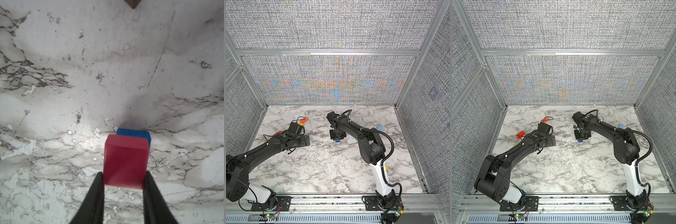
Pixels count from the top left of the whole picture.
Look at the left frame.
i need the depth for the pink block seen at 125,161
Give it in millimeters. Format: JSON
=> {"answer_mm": 84}
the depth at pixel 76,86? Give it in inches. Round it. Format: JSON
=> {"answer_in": 4}
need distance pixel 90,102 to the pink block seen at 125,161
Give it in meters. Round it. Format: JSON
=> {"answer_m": 0.06}
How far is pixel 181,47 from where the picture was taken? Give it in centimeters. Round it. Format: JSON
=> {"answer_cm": 9}
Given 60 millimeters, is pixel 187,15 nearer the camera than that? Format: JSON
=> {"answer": false}
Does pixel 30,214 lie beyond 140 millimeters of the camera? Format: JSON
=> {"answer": true}
